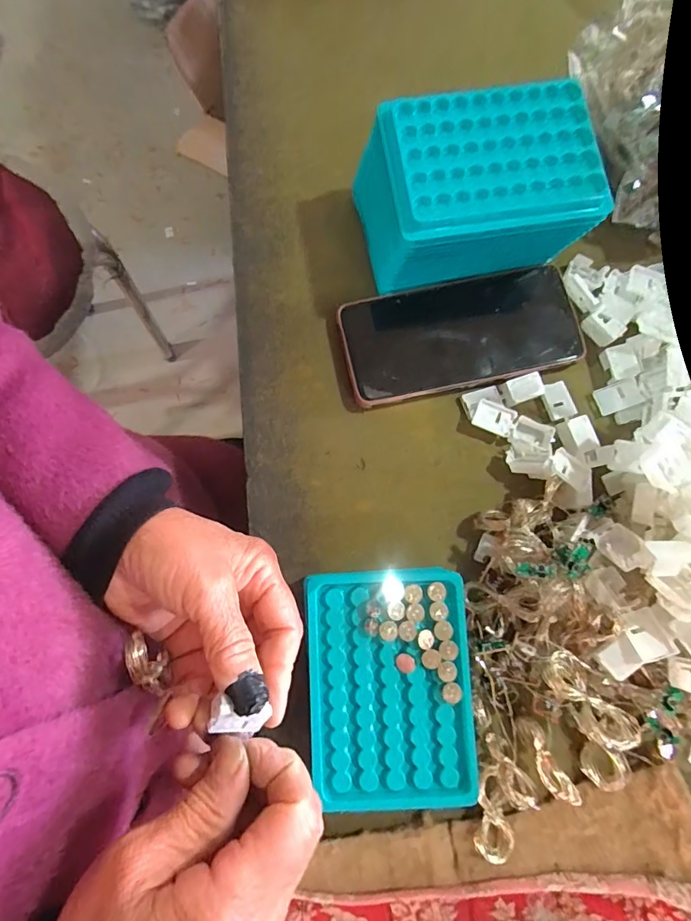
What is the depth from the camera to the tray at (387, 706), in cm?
27.5
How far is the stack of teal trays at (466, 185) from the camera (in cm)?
31.1
